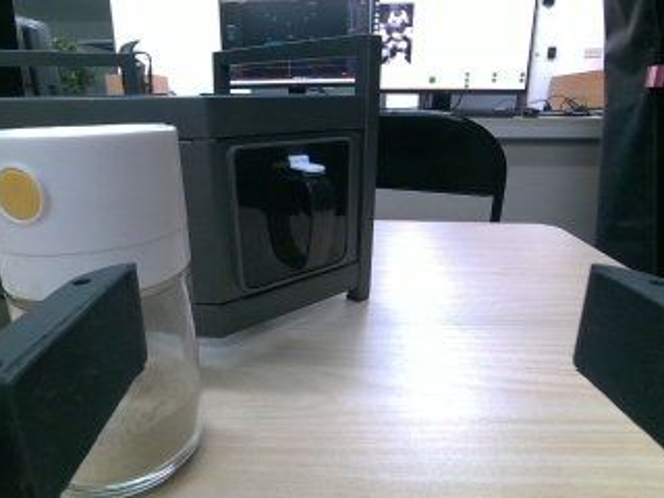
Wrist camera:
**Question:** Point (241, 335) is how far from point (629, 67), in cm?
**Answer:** 143.9 centimetres.

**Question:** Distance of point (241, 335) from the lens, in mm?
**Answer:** 237 millimetres.

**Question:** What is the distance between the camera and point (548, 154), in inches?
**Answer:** 63.7 inches.

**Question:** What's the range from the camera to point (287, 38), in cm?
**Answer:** 186.9 centimetres.

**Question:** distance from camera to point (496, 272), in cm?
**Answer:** 33.6 centimetres.

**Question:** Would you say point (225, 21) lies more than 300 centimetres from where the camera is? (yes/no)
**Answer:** No.

